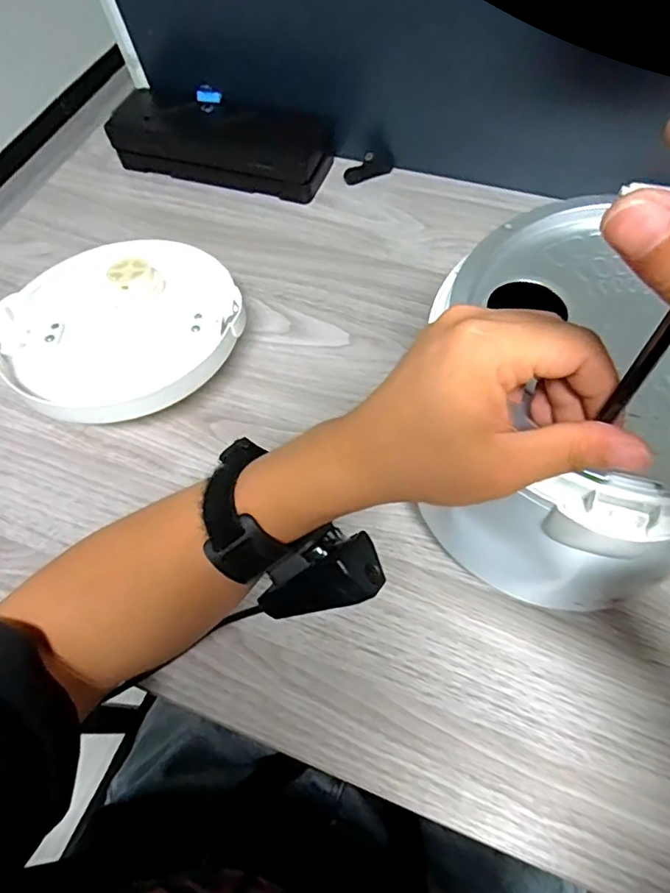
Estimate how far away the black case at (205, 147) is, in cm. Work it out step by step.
Edges: (107, 121), (331, 166)
Physical span: about 26.3 cm
Apparent span = sqrt((331 - 107)^2 + (166 - 121)^2) = 228 px
Focal length: about 550 px
Depth = focal length * physical span / apparent span = 550 * 26.3 / 228 = 63.4 cm
